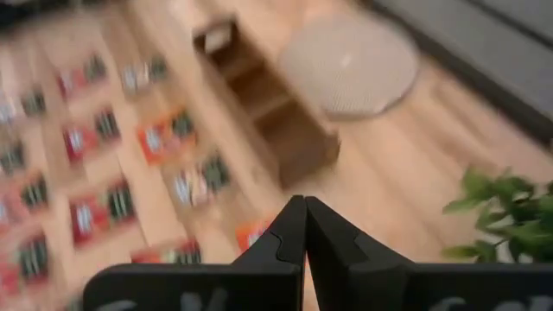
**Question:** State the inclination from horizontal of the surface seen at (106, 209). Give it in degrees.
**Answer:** 4

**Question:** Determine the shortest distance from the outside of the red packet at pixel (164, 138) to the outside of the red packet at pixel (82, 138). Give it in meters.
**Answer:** 0.026

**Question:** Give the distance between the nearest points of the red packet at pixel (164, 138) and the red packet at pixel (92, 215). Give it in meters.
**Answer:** 0.036

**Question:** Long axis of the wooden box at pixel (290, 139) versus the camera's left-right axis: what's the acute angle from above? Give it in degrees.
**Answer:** 59

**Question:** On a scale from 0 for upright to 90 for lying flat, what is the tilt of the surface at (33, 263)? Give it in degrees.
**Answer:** 86

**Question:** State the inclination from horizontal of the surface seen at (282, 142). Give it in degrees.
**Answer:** 5

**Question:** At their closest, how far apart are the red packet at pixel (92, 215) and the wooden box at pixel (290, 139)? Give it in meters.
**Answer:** 0.156

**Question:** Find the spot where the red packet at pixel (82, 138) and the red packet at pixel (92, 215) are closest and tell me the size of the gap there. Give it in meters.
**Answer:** 0.058

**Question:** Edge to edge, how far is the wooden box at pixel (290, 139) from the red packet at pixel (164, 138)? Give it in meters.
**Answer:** 0.053

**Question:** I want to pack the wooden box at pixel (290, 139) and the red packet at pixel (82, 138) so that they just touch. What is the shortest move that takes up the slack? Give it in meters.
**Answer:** 0.146

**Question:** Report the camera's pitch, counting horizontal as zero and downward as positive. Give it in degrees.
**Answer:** 62

